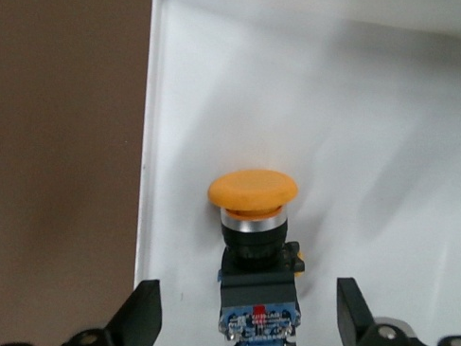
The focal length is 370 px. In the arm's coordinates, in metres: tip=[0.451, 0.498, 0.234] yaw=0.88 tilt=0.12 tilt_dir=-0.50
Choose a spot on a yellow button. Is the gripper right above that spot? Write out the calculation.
Yellow button: pixel (252, 255)
Where the gripper would land: (248, 290)
Offset right in the picture ≈ 0.002 m
Offset up in the picture ≈ 0.021 m
Picture right, in the arm's axes = (cos(yaw), sin(yaw)) = (cos(0.88), sin(0.88)) = (0.637, 0.771)
Picture up, in the arm's axes = (-sin(yaw), cos(yaw)) = (-0.771, 0.637)
Move = offset right × picture right + offset up × picture up = 0.002 × (0.637, 0.771) + 0.021 × (-0.771, 0.637) = (-0.015, 0.015) m
New position = tip + move = (0.451, 0.498) + (-0.015, 0.015) = (0.436, 0.513) m
Distance to move = √((-0.015)² + 0.015²) = 0.021 m
Lined up (within 0.02 m)? 0.021 ≥ 0.02, so no
